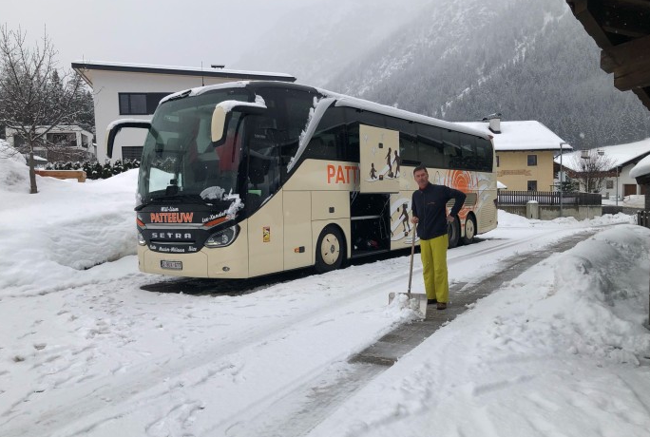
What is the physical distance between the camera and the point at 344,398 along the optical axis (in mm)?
3731

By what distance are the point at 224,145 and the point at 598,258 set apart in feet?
21.6

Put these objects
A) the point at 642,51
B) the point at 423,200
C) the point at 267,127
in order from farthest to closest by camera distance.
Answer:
the point at 267,127, the point at 423,200, the point at 642,51

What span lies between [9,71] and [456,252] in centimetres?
1466

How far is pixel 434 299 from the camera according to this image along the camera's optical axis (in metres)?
6.77

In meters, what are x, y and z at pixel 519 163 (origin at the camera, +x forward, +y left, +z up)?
(51.85, -21.29, 5.99)

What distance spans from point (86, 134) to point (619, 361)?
2484 inches

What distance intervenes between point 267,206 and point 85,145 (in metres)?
54.2

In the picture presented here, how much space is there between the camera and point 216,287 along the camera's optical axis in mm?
8775

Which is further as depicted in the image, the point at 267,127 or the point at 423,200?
the point at 267,127

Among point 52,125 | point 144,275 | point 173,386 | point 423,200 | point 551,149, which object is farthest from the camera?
point 551,149

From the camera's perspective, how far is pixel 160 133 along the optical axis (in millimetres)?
8643

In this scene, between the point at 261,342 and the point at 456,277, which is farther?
the point at 456,277

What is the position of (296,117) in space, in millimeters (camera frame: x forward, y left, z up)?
(9055, 536, 1934)

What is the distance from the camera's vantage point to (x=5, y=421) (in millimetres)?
3517

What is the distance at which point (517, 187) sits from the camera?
2065 inches

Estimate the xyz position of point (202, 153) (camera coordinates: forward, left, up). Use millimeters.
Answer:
(7999, 2059, 1098)

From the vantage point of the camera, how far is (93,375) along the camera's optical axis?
4358mm

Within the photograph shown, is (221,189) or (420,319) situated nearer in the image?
(420,319)

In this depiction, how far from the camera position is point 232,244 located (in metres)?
7.68

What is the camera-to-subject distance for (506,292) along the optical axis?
745 centimetres

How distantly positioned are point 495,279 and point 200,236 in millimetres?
5327

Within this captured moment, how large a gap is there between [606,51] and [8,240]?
1040 centimetres
